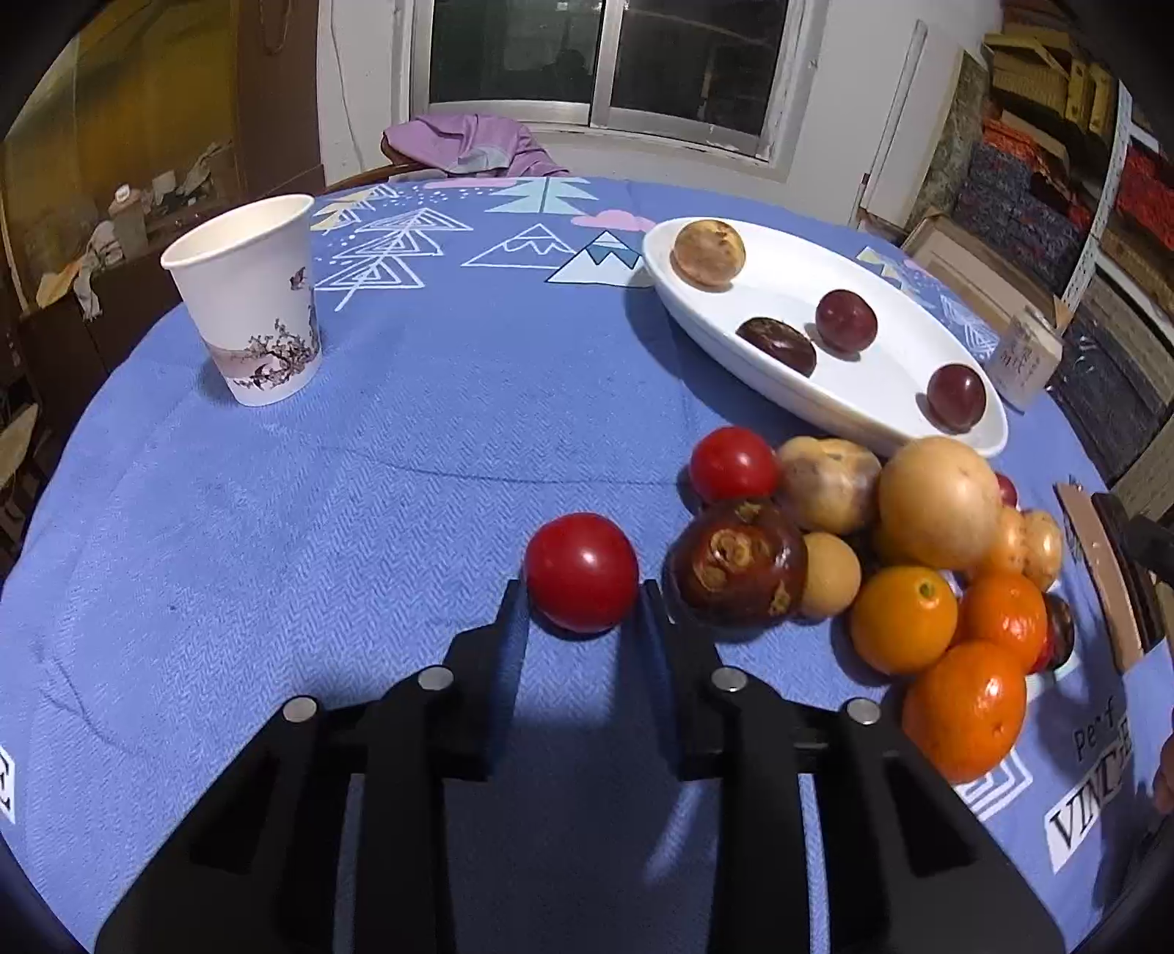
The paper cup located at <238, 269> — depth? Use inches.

4.7

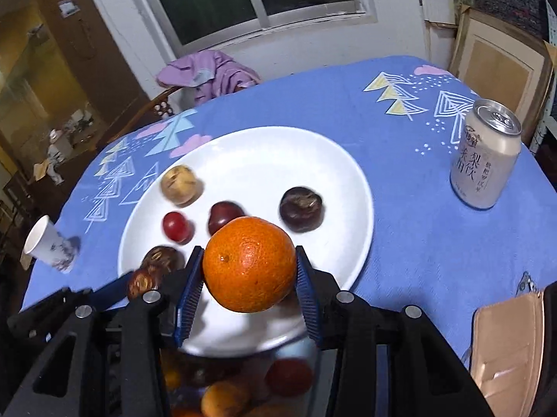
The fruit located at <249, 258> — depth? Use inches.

4.0

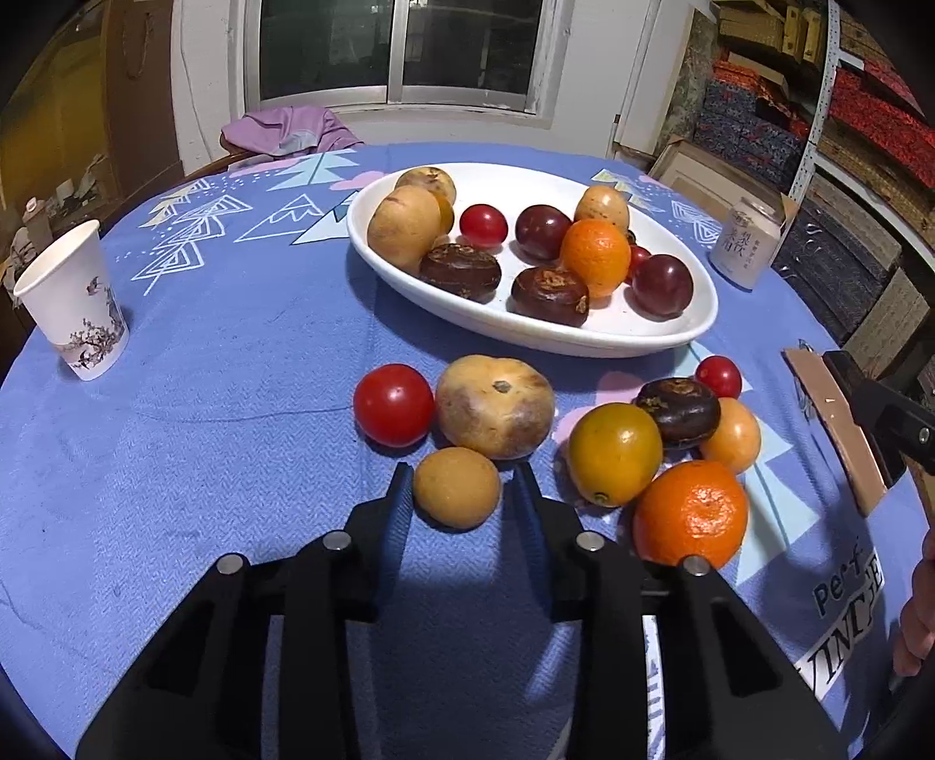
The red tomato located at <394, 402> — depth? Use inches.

4.8

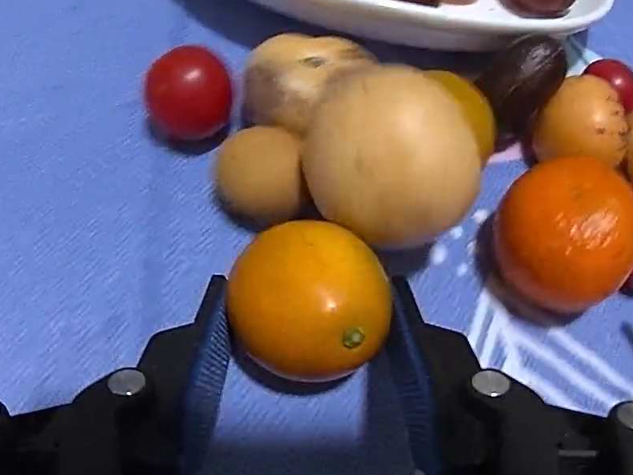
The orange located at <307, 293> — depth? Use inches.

3.8

